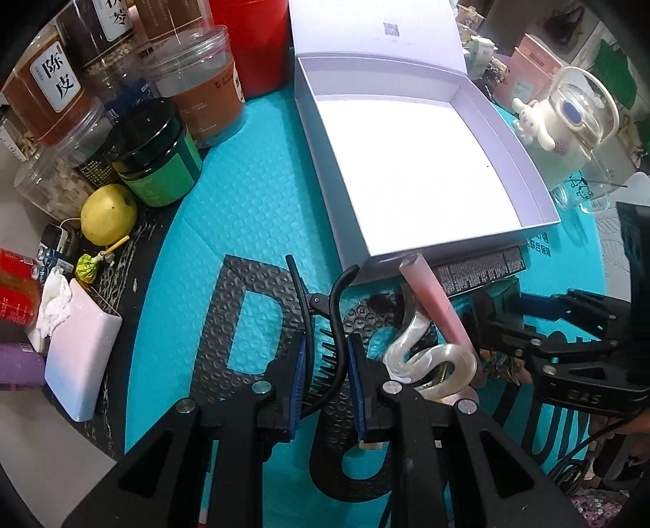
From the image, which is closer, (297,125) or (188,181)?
(188,181)

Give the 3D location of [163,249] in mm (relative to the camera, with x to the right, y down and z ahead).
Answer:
(-135, -21, 178)

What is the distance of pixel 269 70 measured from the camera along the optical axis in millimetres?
199

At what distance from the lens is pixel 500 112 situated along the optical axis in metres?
0.271

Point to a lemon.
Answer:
(107,213)

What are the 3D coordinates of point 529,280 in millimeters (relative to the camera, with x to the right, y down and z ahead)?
(221, 6, 200)

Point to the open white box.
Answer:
[313, 133]

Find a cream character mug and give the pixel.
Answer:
(565,122)

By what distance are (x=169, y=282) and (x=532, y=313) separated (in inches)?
11.61

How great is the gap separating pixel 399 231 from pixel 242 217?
0.415 ft

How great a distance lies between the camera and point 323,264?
0.604 feet

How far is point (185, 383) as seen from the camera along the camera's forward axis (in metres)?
0.152

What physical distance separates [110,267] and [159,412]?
139 millimetres

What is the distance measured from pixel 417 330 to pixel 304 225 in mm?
113

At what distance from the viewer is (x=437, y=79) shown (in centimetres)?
21.6

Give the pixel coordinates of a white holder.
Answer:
[84, 357]

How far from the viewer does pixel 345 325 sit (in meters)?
0.175

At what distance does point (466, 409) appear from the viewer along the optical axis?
0.203 feet

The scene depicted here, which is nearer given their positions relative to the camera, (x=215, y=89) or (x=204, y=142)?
(x=215, y=89)

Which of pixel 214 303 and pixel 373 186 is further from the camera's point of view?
pixel 373 186

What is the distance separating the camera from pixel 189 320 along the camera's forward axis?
0.541 feet
